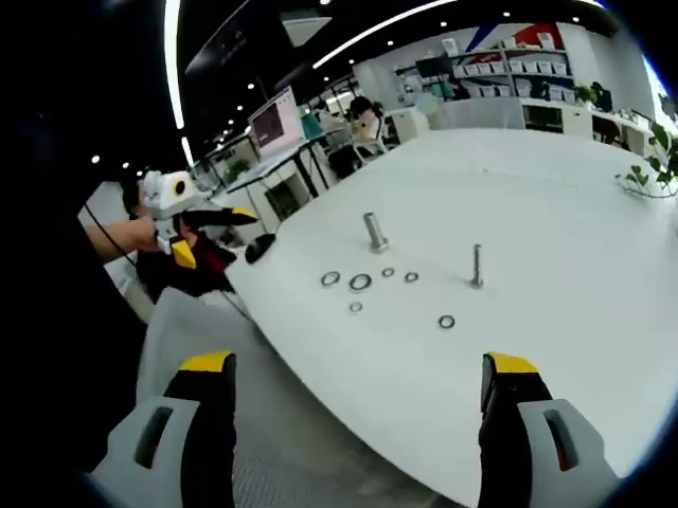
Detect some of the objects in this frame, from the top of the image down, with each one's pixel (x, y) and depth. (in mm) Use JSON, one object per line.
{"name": "computer monitor", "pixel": [277, 127], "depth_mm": 791}
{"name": "black computer mouse", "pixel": [262, 243], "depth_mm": 544}
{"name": "silver metal bolt", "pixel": [379, 243], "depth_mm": 364}
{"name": "silver metal bolt", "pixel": [477, 282], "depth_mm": 239}

